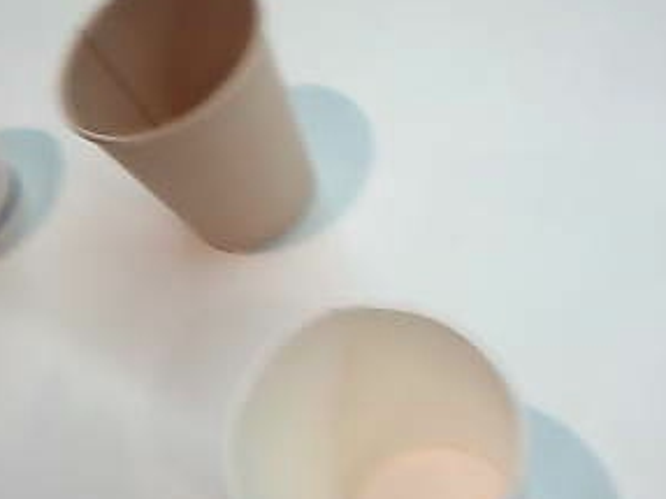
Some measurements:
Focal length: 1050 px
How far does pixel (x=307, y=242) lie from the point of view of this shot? approximately 39.9 centimeters
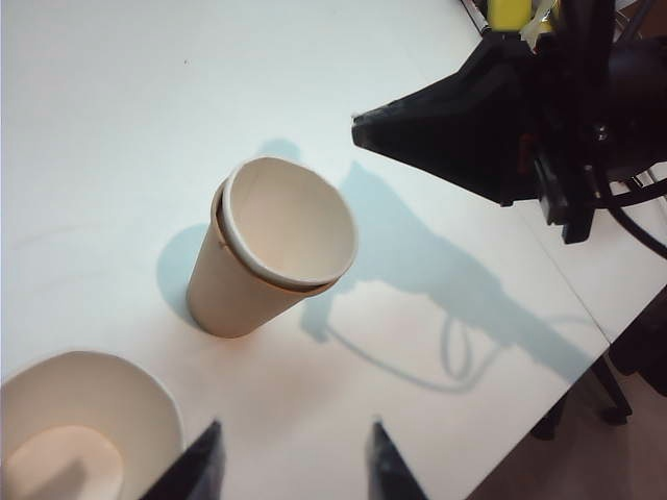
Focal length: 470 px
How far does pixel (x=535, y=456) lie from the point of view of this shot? approximately 122.7 centimeters
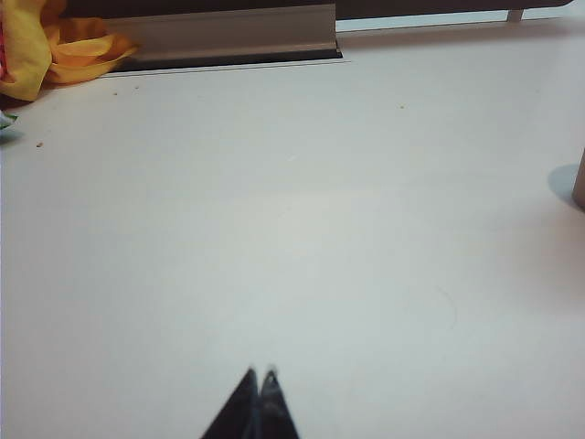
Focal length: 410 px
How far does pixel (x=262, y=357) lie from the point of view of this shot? approximately 23.2 centimeters
